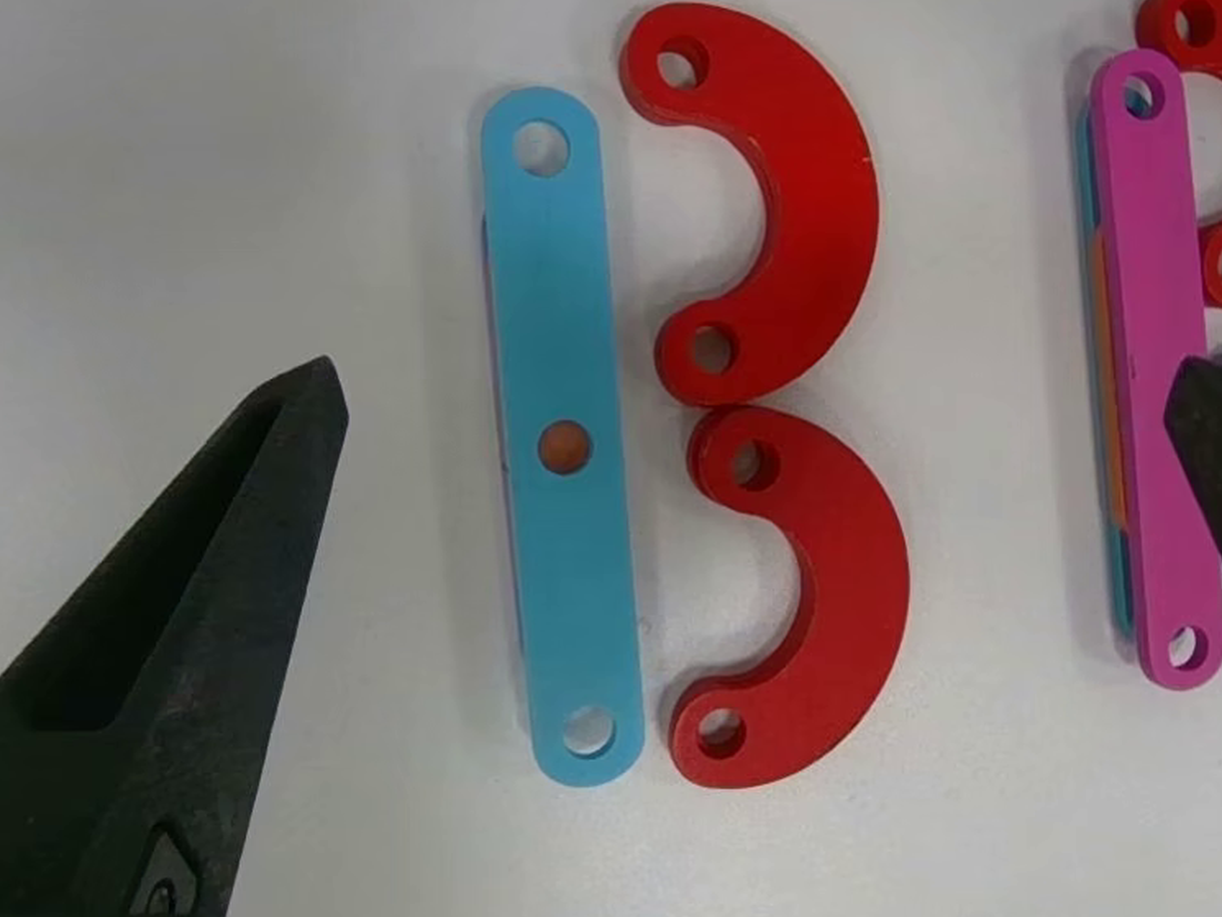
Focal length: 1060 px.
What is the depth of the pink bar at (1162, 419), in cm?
21.5
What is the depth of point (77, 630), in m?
0.079
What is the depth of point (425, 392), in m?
0.186
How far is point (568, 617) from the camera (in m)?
0.184
